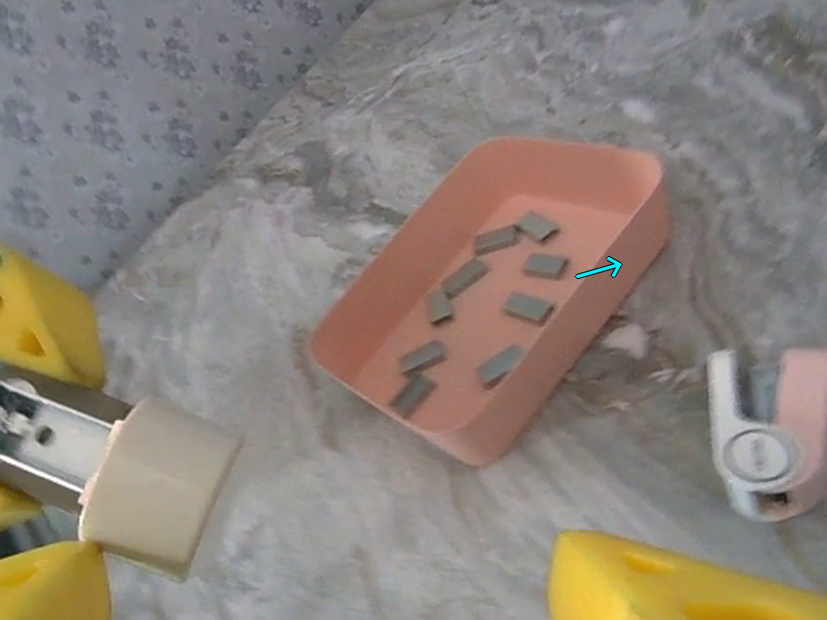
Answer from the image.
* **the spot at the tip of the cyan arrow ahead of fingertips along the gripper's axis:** 0.236 meters
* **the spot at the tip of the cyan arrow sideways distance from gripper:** right: 0.143 meters
